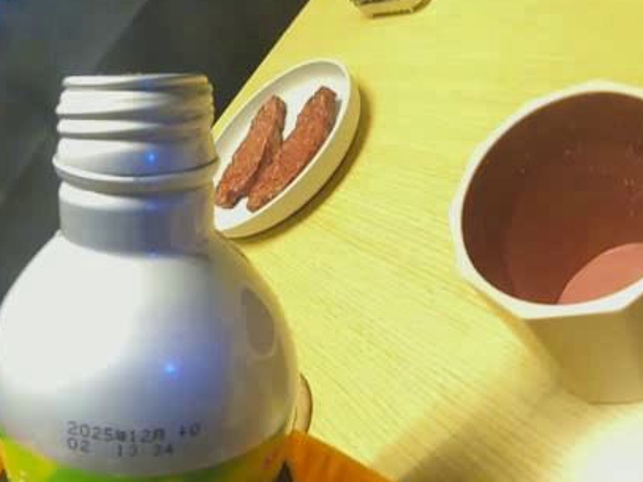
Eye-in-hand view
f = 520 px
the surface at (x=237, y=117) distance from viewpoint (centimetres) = 57.7
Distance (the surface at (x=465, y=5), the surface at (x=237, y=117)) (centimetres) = 29.6
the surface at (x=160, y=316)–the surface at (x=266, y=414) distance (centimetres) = 3.0
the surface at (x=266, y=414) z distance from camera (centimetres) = 9.0
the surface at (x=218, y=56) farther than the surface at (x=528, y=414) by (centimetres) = 47.2
